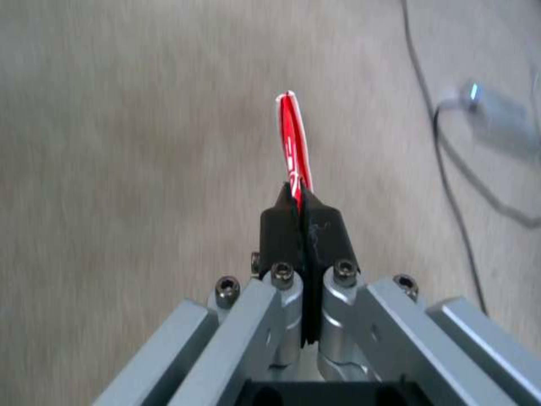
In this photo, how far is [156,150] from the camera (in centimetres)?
37.6

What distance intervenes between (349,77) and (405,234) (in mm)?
303

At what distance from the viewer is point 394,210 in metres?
0.53

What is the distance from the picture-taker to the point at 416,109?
71.7 centimetres

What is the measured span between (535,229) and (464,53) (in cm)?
55.9

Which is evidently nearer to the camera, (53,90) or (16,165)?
(16,165)

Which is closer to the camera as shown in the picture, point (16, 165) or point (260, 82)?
point (16, 165)

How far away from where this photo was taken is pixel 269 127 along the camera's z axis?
47.5 centimetres

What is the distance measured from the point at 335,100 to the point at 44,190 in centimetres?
50.4

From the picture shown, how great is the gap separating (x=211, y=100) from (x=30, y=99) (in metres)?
0.23

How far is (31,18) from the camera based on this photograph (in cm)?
37.2

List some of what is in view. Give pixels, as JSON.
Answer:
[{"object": "thin red-and-white wrapper", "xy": [294, 141]}]

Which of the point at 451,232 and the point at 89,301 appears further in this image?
the point at 451,232

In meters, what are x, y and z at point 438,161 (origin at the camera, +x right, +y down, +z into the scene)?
(0.408, -0.078, 0.665)

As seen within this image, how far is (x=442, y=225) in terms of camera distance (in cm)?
57.6

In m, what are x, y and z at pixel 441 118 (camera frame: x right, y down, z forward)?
(0.472, -0.177, 0.754)

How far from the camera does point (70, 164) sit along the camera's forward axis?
0.32 metres

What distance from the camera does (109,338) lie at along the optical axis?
280mm
